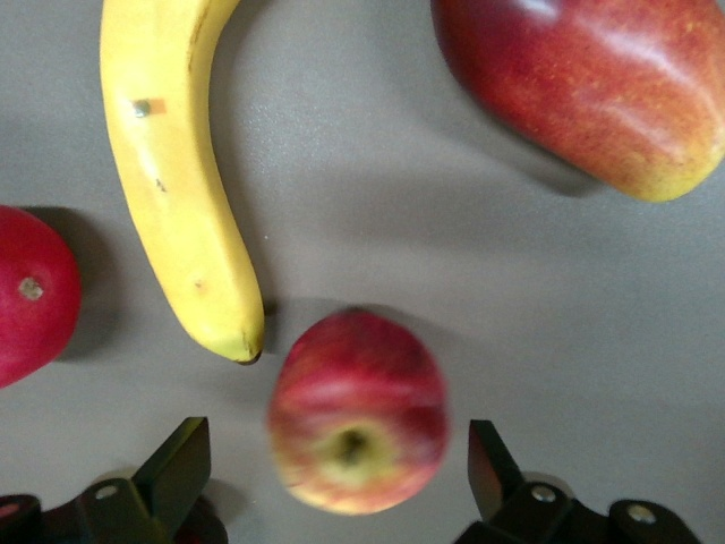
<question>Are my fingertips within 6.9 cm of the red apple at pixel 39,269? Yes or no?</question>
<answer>no</answer>
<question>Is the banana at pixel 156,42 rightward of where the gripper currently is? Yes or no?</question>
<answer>no</answer>
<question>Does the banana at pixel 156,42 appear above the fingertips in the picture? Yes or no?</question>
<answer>yes</answer>
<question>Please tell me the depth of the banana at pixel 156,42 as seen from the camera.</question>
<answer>14.5 cm</answer>
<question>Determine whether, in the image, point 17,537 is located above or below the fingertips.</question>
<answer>below</answer>
